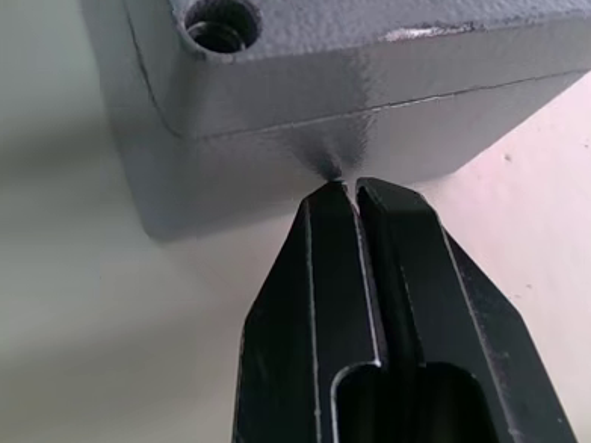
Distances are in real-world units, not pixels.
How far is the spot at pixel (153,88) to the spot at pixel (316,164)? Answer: That's roughly 3.1 centimetres.
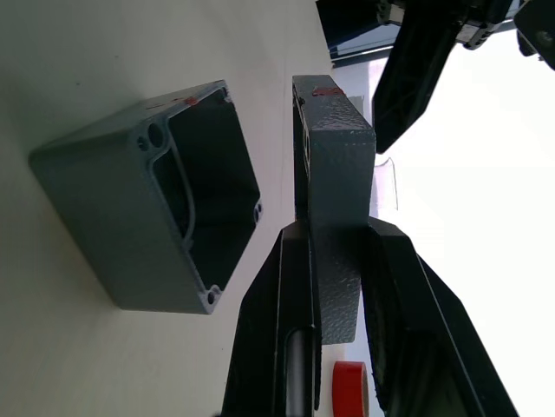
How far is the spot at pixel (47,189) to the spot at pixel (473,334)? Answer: That's roughly 11.8 centimetres.
